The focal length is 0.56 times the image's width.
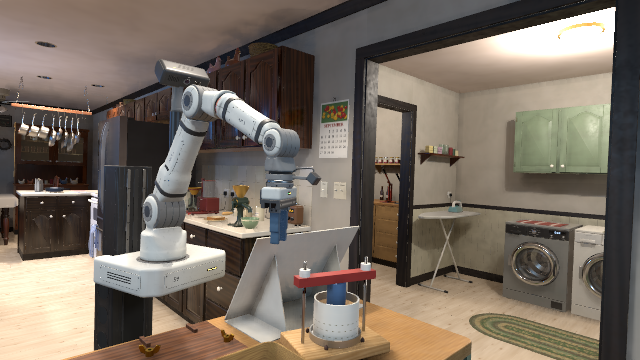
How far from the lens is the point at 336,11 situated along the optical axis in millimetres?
2555

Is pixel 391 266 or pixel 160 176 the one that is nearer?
pixel 160 176

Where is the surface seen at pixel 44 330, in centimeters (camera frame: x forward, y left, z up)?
(291.5, 218.4, -119.3)

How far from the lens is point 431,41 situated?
6.766 feet

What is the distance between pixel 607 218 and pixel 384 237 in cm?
385.4

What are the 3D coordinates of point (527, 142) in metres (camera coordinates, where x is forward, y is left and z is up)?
(4.152, -2.343, 0.423)

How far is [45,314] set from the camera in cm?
322.5

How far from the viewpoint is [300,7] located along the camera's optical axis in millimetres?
2590

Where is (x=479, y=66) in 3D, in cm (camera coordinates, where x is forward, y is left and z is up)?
(382.3, -165.8, 118.0)

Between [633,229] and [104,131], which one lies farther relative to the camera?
[104,131]

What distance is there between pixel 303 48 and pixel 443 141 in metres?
2.689

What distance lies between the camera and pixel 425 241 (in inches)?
181.62

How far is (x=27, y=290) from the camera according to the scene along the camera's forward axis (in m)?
3.818

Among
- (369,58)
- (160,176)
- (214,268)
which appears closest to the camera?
(160,176)

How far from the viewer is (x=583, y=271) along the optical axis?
351.8 centimetres

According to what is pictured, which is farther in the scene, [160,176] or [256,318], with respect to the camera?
[160,176]

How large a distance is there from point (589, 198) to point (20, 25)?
5.735m

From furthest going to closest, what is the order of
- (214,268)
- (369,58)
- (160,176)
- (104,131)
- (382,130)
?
(382,130) → (104,131) → (369,58) → (214,268) → (160,176)

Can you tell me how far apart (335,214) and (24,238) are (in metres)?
4.708

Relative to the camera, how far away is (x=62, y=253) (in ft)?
17.266

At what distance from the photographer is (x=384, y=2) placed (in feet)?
7.553

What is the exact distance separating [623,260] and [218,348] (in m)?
1.528

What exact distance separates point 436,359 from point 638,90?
4.327 ft
